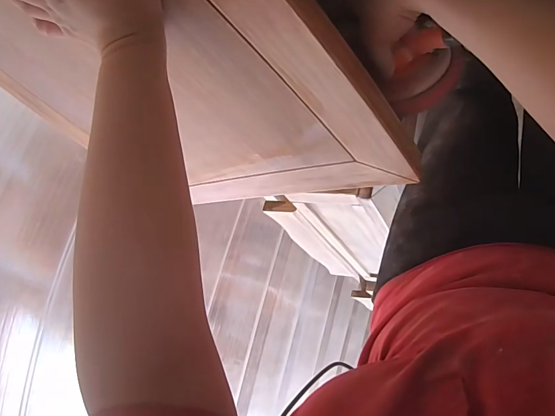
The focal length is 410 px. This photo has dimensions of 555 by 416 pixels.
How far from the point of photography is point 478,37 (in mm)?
203

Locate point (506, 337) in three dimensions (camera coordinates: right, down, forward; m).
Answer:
(0.122, 0.070, 0.187)

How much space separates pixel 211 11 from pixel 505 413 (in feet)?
0.966

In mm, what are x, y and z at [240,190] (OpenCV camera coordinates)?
(-46, -22, 500)

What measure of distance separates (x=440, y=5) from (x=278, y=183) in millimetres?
272

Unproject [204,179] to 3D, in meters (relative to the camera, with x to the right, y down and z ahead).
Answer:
(-0.090, -0.035, 0.496)

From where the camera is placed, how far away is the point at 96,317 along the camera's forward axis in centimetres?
19.9

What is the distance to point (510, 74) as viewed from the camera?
198 mm

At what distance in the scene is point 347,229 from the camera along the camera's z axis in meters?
0.849

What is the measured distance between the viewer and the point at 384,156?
1.129 ft

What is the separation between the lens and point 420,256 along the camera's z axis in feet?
1.571

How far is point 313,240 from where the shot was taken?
92.1 centimetres

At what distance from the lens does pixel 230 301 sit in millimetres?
1064

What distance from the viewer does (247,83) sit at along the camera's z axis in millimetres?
310
